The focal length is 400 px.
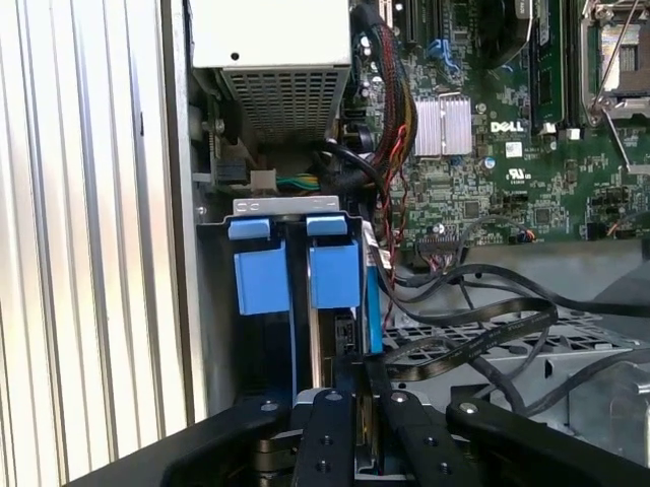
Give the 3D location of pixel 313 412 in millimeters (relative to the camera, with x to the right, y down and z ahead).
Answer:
(-3, 41, 99)

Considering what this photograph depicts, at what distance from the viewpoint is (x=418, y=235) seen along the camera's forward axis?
0.309 meters

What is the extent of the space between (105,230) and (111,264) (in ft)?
0.086

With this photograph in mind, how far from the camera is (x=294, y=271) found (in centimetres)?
17.8

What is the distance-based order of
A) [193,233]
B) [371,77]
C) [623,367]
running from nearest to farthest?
[193,233], [623,367], [371,77]

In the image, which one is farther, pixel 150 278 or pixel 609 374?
pixel 150 278

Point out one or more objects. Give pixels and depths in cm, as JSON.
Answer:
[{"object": "disk", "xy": [345, 335], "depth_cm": 17.6}, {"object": "blue caddy", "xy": [262, 275], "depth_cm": 16.7}]

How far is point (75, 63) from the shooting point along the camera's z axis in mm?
304

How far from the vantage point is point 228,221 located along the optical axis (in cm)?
16.7

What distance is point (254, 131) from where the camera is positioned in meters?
0.243

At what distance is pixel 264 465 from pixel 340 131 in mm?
245

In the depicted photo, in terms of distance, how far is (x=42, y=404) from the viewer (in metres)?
0.306

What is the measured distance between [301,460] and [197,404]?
0.092 meters

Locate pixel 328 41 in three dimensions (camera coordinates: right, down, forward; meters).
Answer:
(0.002, -0.081, 0.156)

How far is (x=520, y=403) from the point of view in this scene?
0.752ft

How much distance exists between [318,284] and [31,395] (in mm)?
278

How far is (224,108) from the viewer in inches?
7.43

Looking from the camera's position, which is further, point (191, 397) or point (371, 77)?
point (371, 77)
